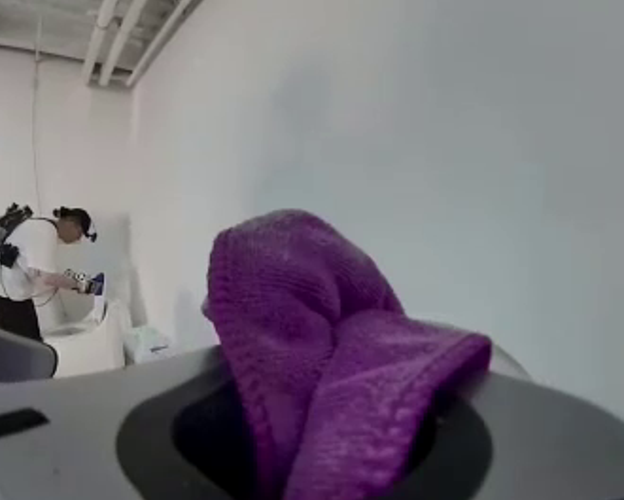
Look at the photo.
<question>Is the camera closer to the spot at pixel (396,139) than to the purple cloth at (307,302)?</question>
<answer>No.</answer>
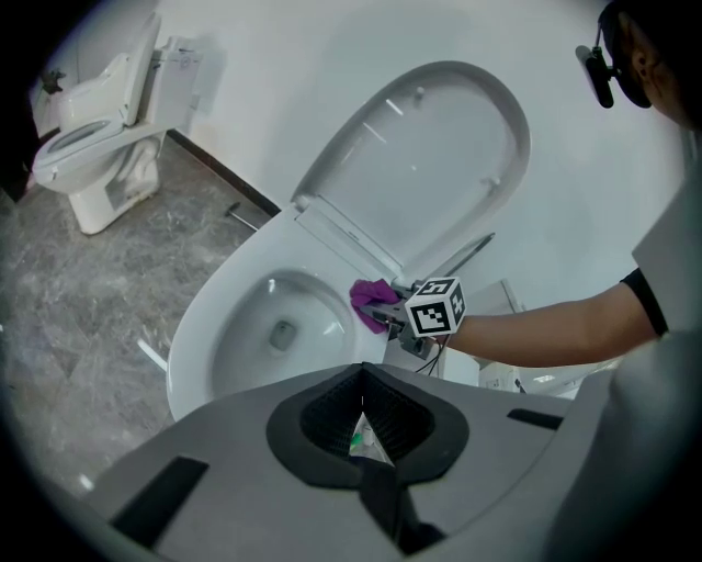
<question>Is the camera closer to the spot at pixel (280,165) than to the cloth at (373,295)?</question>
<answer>No.</answer>
